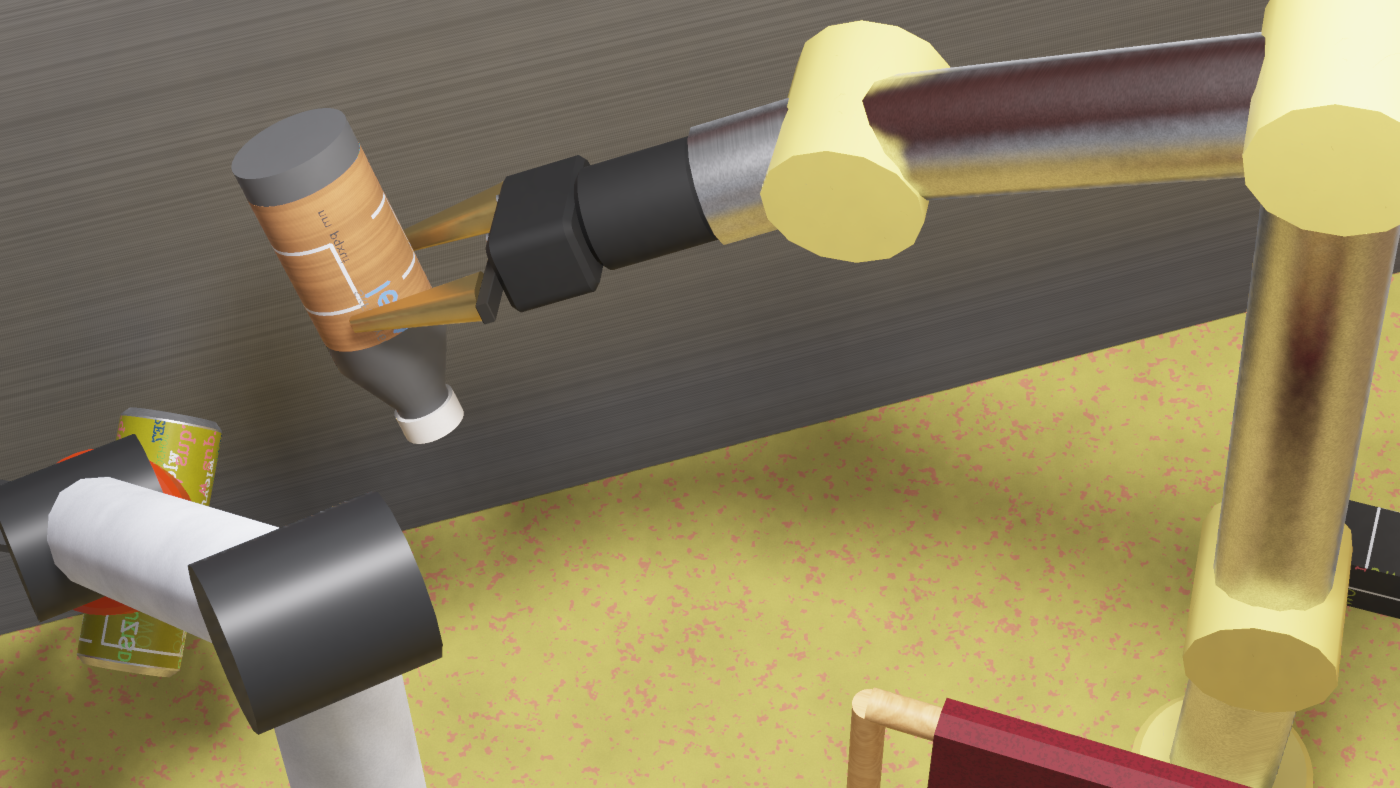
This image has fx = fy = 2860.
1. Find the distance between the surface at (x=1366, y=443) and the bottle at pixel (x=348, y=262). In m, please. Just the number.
0.66
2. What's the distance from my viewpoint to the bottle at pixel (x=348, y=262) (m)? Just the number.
1.28
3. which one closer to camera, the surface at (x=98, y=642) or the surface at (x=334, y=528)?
surface at (x=334, y=528)
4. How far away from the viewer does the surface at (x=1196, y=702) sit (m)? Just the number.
1.41
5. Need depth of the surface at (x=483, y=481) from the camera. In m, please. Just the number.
1.69
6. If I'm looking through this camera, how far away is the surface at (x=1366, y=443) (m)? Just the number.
1.65
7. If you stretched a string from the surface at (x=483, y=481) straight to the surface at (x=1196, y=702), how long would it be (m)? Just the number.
0.48
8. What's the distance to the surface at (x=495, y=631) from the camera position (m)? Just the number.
1.57
